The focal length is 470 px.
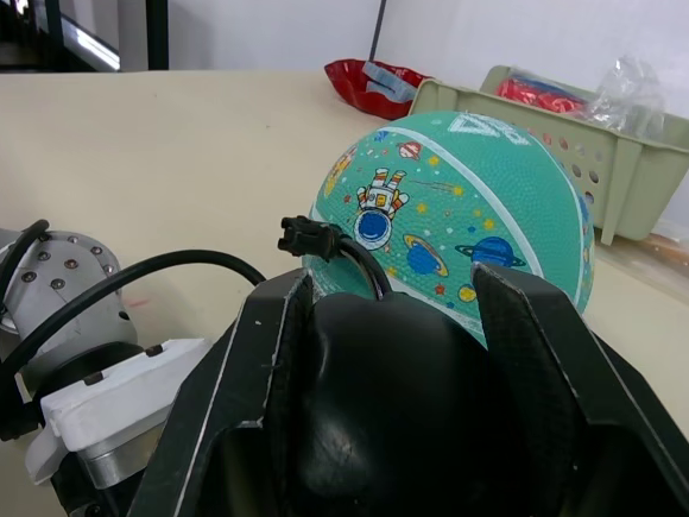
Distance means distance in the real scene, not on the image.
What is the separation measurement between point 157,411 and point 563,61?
2.630 ft

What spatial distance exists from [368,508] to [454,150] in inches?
7.47

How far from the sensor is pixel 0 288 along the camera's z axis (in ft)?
0.632

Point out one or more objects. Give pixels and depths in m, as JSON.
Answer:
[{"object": "black handle", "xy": [381, 410], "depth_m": 0.068}]

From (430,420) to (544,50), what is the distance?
83.3 cm

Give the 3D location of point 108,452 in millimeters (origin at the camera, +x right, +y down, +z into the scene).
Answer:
(-70, 57, 137)

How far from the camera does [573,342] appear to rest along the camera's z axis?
0.211 ft

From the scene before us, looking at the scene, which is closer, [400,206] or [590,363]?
[590,363]

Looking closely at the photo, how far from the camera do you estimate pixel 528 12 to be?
0.755 meters

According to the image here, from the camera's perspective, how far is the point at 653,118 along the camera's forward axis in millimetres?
495

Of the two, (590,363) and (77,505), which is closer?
(590,363)

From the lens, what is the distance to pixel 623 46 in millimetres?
667

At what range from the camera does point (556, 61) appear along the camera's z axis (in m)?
0.738

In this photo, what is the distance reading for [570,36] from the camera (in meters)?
0.715

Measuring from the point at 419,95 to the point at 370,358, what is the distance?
535 millimetres

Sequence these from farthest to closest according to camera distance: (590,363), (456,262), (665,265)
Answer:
(665,265) → (456,262) → (590,363)

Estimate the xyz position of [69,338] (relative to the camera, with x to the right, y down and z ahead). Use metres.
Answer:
(-0.116, 0.034, 0.194)

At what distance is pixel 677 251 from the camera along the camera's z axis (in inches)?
18.30
